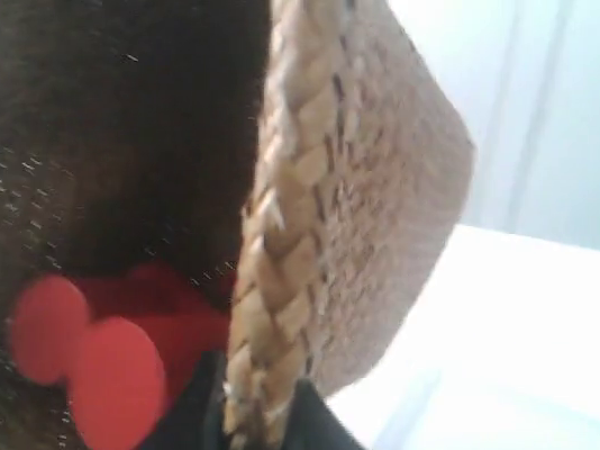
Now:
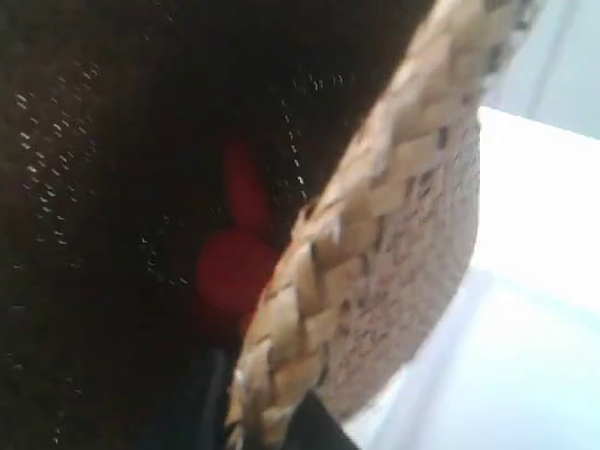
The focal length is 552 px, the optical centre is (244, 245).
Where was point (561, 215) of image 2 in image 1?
[525, 300]
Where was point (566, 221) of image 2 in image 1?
[530, 306]
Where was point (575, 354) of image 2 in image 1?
[544, 436]
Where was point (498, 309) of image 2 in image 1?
[468, 395]
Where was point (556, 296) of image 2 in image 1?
[523, 379]
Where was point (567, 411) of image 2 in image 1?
out of view
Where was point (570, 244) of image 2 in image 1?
[534, 328]
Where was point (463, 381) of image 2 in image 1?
out of view
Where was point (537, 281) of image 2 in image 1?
[504, 366]
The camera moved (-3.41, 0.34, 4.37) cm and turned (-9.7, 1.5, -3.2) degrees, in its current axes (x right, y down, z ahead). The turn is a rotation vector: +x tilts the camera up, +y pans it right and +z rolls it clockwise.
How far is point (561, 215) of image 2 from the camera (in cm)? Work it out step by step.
In image 1: (525, 300)
Lens distortion: small
Without the rotation = (525, 300) rotated by (9.7, -1.5, 3.2) degrees = (505, 221)
Disparity in x = 505 - 561 = -56 px
Pixels from centre = 505 - 244 = 261 px
Depth = (focal length × move right - pixels from centre × move ahead) / disparity = (552 × (-3.41) - 261 × 4.37) / (-56) = (-1882.32 - 1140.57) / (-56) = -3022.89 / (-56) = 54.0 cm
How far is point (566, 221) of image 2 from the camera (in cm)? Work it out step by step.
In image 1: (530, 306)
Lens distortion: small
Without the rotation = (530, 306) rotated by (9.7, -1.5, 3.2) degrees = (509, 227)
Disparity in x = 509 - 566 = -57 px
Pixels from centre = 509 - 244 = 265 px
Depth = (focal length × move right - pixels from centre × move ahead) / disparity = (552 × (-3.41) - 265 × 4.37) / (-57) = (-1882.32 - 1158.05) / (-57) = -3040.37 / (-57) = 53.3 cm
